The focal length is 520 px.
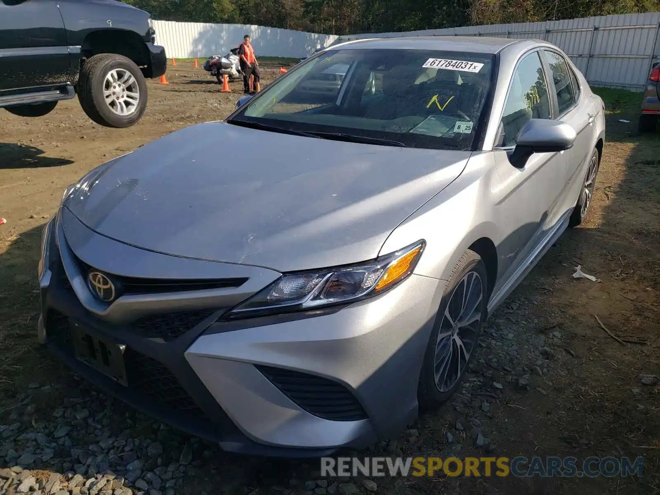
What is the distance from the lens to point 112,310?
182cm

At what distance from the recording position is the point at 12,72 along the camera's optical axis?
517 centimetres

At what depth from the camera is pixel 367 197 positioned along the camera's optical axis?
6.79 ft

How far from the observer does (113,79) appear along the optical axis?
240 inches

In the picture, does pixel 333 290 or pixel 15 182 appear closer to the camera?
pixel 333 290

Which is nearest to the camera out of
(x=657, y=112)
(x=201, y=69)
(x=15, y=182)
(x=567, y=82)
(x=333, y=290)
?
(x=333, y=290)

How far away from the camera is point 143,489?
1957mm

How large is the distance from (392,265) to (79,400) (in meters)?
1.61

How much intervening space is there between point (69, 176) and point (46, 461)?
163 inches

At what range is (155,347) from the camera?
176 cm

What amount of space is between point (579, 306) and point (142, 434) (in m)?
2.79

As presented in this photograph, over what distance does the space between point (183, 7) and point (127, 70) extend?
175 ft

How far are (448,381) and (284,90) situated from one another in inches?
82.6

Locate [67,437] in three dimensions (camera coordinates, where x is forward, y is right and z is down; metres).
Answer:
(2.17, -1.10, 0.80)

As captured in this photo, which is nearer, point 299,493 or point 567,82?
point 299,493

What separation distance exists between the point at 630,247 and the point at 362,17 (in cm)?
4015

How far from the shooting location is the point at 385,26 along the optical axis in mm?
35844

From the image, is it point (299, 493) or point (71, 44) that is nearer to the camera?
point (299, 493)

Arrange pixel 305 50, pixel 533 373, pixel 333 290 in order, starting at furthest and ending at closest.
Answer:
1. pixel 305 50
2. pixel 533 373
3. pixel 333 290

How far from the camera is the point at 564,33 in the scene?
1678 centimetres

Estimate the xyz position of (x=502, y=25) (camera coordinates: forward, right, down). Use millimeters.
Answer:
(19656, 6575, -8460)

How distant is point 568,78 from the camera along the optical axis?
4035 mm

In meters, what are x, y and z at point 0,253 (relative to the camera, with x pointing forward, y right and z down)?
(3.76, -2.40, 0.04)
